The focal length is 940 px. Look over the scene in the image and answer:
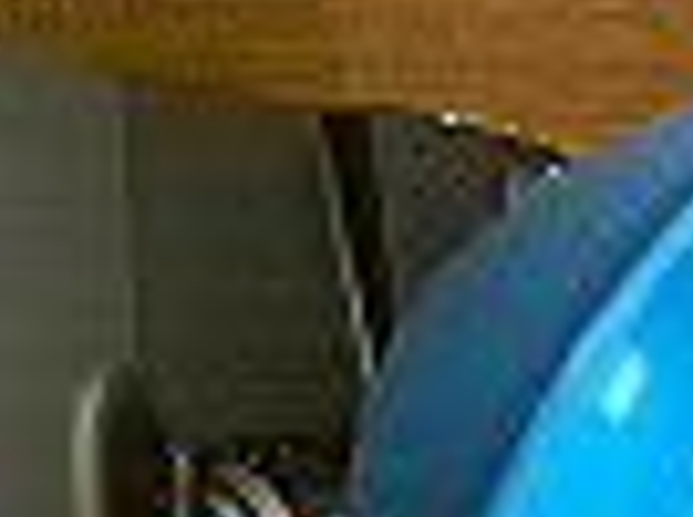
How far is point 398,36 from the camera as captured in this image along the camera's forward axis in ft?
3.430

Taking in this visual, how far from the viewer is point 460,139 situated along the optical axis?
0.705 metres

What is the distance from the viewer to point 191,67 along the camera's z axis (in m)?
0.894

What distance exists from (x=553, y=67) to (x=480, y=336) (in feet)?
3.363

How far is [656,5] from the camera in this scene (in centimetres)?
128.4

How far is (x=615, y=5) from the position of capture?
1230mm

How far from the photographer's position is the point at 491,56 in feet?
3.643

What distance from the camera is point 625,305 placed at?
0.152m

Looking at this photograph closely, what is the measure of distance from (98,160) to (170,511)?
20.3 cm

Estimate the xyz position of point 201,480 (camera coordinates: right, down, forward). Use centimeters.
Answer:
(-7.1, 11.0, 45.5)

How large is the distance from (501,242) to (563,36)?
40.70 inches

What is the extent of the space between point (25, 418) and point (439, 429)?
0.330 m

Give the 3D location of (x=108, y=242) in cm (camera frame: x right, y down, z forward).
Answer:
(-13.3, -0.9, 51.2)

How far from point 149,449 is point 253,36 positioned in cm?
58.5

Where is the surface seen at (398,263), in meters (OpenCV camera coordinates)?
(0.032, 0.004, 0.636)

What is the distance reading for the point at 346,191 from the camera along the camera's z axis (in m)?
0.670

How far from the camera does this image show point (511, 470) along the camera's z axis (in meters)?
0.159

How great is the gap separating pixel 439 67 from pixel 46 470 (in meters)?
0.745
